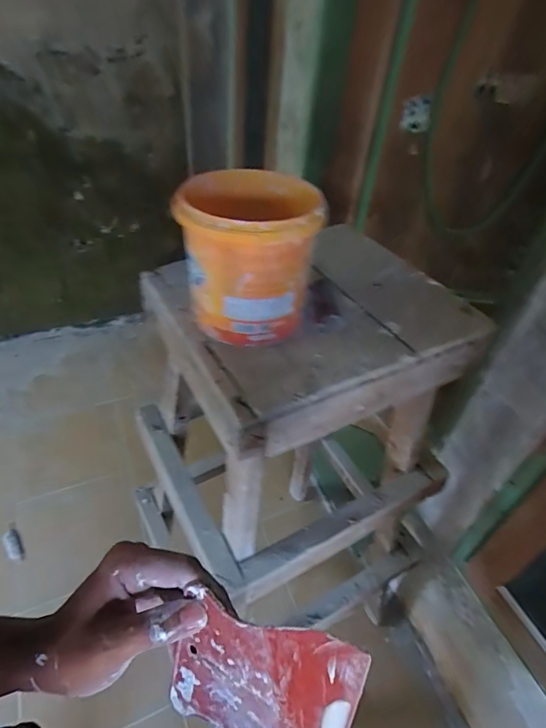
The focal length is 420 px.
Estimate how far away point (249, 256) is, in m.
0.44
